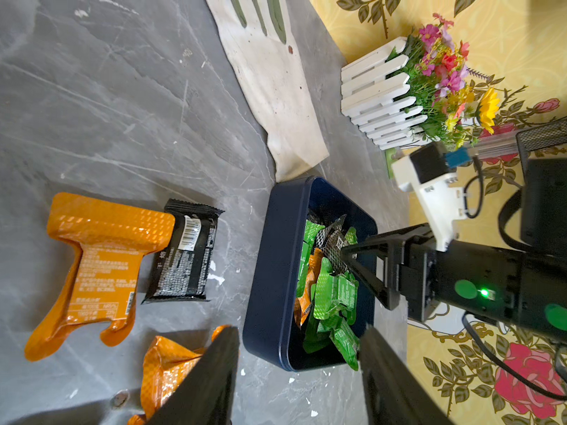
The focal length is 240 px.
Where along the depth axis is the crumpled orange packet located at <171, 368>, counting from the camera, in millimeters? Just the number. 182
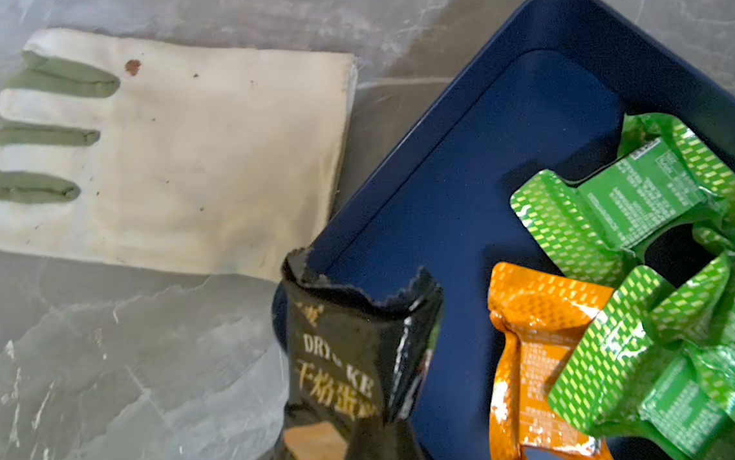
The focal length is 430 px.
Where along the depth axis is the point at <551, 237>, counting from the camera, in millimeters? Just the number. 204
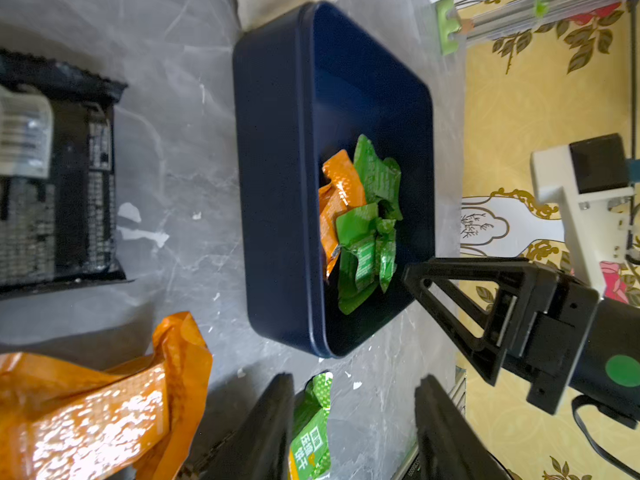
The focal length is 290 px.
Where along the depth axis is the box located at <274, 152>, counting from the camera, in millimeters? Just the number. 161
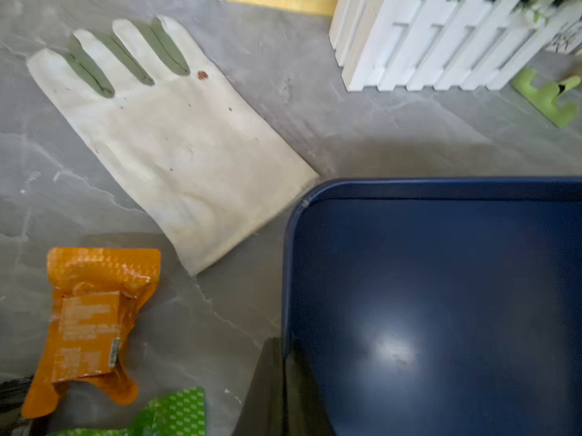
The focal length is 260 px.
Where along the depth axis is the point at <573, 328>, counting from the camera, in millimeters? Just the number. 146
